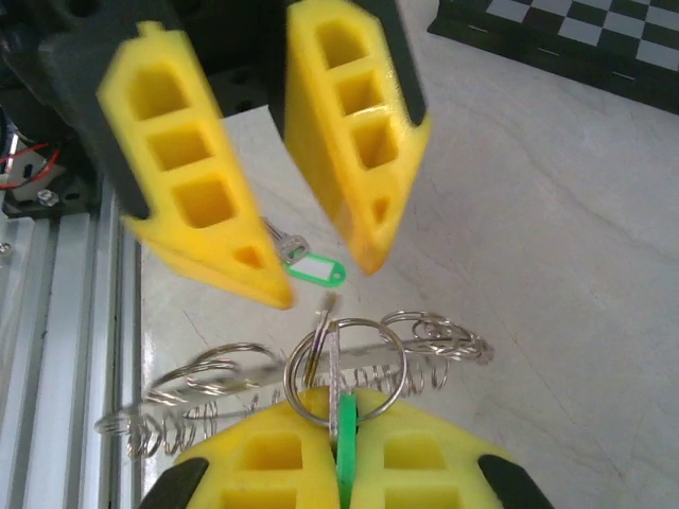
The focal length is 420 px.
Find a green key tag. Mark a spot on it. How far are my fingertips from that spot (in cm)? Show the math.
Where the fingertips would meet: pixel (341, 413), depth: about 9.3 cm
Green key tag: pixel (316, 269), depth: about 31.5 cm
Ahead = object depth - fingertip depth = 31.5 - 9.3 = 22.2 cm
Right of the fingertips: about -1.5 cm
Down from the fingertips: about -2.5 cm
Distance = sqrt(ahead^2 + right^2 + down^2) = sqrt(22.2^2 + (-1.5)^2 + (-2.5)^2) = 22.4 cm
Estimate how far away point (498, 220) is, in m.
0.351
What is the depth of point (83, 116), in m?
0.079
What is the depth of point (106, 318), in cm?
28.8
